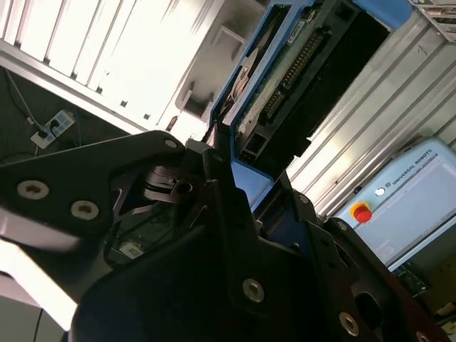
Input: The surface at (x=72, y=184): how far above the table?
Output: 37.8 cm
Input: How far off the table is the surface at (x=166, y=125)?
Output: 0.0 cm
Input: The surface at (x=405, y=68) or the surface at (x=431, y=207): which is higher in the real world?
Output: the surface at (x=431, y=207)
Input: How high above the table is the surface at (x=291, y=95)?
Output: 32.2 cm
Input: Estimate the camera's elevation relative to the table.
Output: 44.1 cm
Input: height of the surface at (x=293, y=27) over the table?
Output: 29.7 cm
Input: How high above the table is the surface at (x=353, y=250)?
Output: 36.4 cm
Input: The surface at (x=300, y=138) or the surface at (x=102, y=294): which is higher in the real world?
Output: the surface at (x=102, y=294)
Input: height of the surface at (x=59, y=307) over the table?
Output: 40.1 cm
